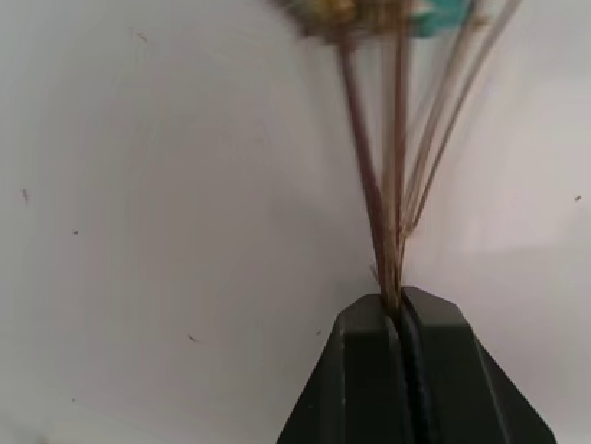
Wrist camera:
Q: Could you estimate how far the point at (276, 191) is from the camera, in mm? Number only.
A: 106
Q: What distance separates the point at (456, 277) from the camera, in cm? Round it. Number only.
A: 10
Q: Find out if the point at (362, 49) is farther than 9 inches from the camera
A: no
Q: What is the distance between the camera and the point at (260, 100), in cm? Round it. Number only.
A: 11
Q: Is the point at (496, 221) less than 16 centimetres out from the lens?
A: yes
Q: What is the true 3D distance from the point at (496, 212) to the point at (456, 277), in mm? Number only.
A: 14
